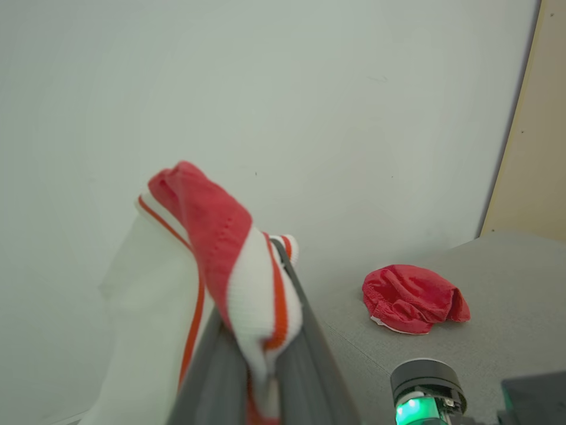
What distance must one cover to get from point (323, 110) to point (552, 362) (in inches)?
27.46

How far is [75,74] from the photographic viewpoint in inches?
17.94

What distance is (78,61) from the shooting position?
0.454 metres

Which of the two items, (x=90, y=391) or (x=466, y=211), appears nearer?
(x=90, y=391)

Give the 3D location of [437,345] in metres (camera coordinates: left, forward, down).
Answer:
(-0.282, 0.537, 0.243)

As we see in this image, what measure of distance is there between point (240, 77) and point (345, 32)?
0.339 m

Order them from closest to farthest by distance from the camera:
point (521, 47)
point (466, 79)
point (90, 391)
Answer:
1. point (90, 391)
2. point (466, 79)
3. point (521, 47)

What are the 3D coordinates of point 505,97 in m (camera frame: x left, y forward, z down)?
(-1.021, 1.411, -0.527)

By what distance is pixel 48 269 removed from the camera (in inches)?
19.20

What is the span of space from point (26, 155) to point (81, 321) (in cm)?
34.1

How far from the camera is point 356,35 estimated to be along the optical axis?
0.802 meters

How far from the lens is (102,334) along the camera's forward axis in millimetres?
572

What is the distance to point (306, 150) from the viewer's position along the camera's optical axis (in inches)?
31.18

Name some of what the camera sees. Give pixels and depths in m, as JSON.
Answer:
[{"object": "grey seat", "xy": [524, 307], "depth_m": 0.642}]

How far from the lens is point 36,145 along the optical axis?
0.442 m

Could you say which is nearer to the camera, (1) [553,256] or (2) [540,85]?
(1) [553,256]

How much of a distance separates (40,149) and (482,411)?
80.9cm

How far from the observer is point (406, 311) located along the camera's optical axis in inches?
22.49
